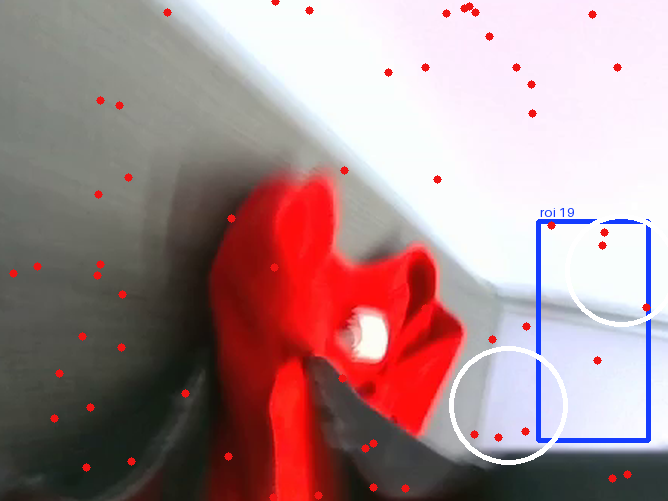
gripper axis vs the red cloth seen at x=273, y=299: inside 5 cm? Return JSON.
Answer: {"result": true}
